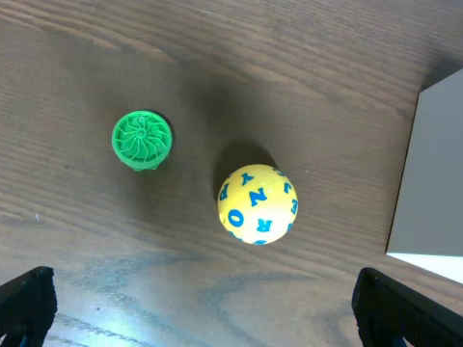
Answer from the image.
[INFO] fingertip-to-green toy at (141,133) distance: 20 cm
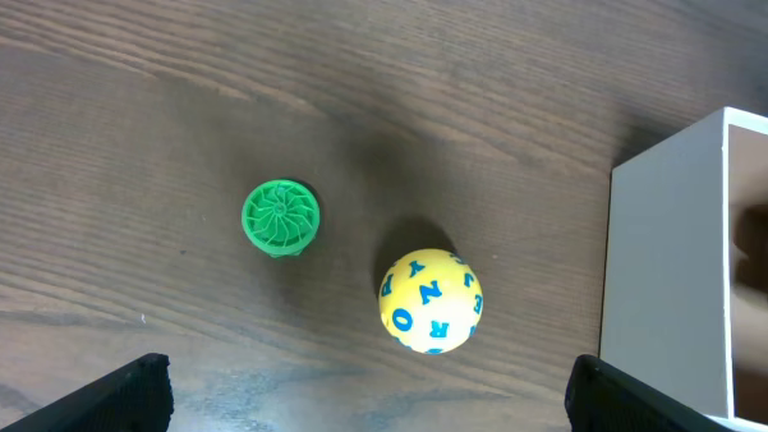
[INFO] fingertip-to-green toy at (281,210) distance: 20 cm
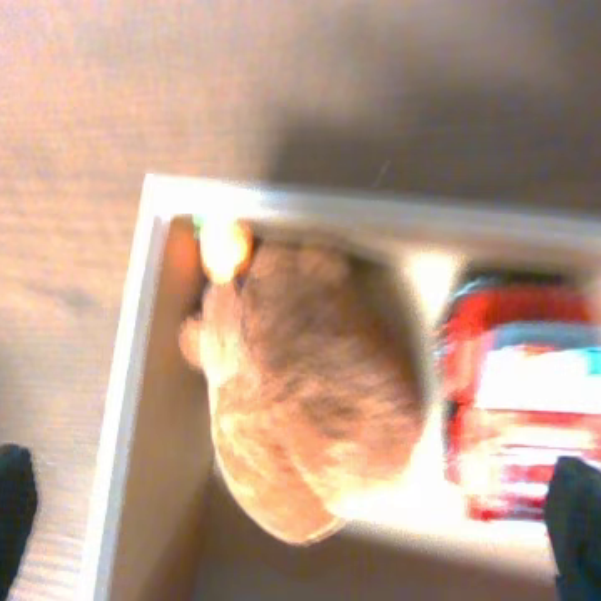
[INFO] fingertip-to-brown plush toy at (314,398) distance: 8 cm
